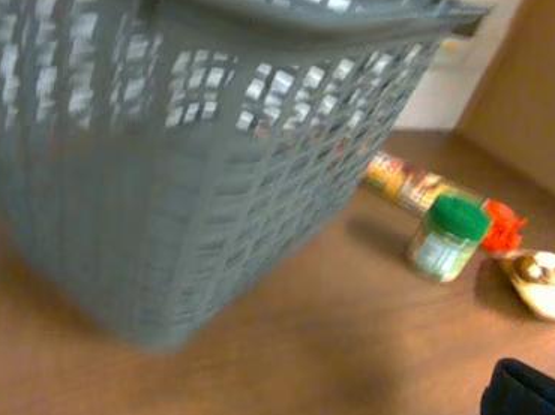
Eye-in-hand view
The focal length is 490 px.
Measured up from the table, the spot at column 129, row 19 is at 24.8 centimeters.
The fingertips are 22.9 centimeters off the table.
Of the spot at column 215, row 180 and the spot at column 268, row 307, the spot at column 268, row 307 is lower.
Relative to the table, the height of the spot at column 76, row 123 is 17.5 centimeters.
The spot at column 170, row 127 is 20.6 centimeters above the table.
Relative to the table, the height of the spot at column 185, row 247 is 12.5 centimeters.
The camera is 30.8 centimeters above the table.
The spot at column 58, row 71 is 20.1 centimeters above the table.
